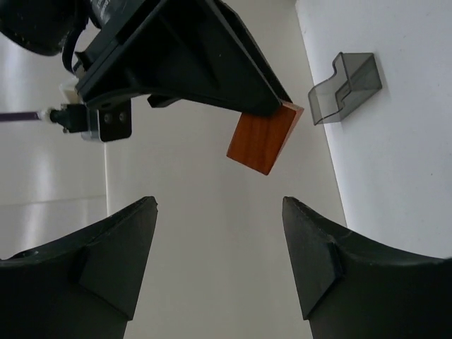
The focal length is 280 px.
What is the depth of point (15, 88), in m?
0.89
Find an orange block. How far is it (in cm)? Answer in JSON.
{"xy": [259, 138], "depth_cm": 16.2}
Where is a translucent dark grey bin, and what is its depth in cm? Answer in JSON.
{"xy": [335, 98], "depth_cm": 63.2}
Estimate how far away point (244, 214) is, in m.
0.63
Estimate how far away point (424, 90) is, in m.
0.40
